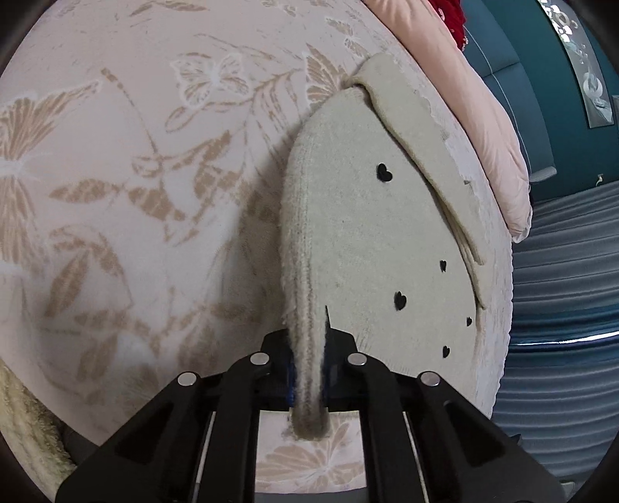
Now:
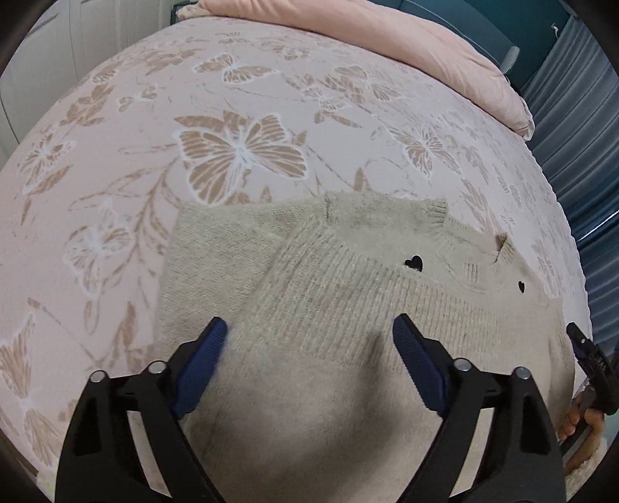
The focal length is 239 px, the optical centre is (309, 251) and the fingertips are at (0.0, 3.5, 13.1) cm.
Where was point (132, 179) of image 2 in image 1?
[264, 56]
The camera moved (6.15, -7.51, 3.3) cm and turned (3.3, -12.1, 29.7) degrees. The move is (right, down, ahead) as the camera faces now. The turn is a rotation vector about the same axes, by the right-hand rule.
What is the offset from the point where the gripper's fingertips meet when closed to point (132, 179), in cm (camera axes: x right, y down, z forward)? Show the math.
Match in image 1: (264, 56)
Lens distortion: too large to triangulate
Depth by eye ≈ 15.4 cm
Right of the camera ≈ -15.0 cm
Down from the camera ≈ -6.1 cm
Offset = (right, down, depth) - fingertips = (-15.0, -6.1, 15.4) - (0.0, 3.5, 13.1) = (-15.0, -9.6, 2.3) cm
Would the fingertips close on that exact spot? no
